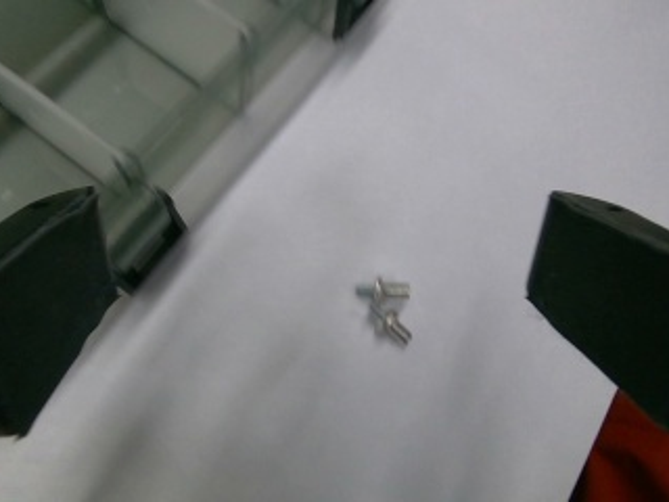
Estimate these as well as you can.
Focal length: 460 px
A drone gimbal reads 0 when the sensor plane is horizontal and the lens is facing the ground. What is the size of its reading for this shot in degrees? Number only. 20
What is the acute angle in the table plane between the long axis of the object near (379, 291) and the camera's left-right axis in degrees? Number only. 2
